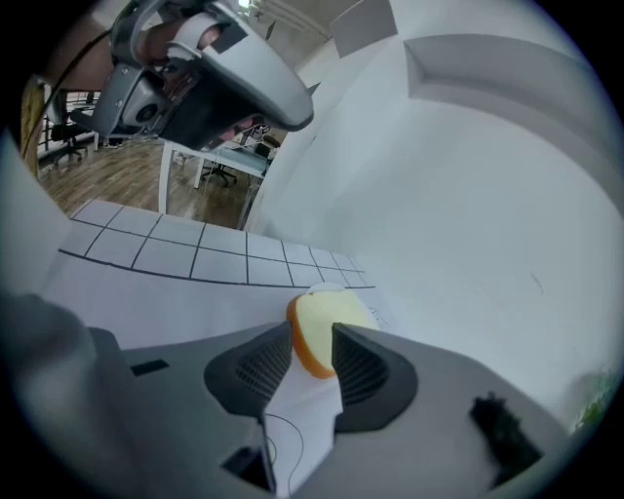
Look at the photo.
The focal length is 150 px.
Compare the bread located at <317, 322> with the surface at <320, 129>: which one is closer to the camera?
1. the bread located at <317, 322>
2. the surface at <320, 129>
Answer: 1. the bread located at <317, 322>
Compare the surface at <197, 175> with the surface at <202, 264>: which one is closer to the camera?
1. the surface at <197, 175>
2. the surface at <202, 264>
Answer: 2. the surface at <202, 264>
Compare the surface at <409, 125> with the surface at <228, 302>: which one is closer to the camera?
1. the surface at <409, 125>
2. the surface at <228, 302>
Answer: 2. the surface at <228, 302>
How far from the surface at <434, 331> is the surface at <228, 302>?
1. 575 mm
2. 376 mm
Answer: 2. 376 mm
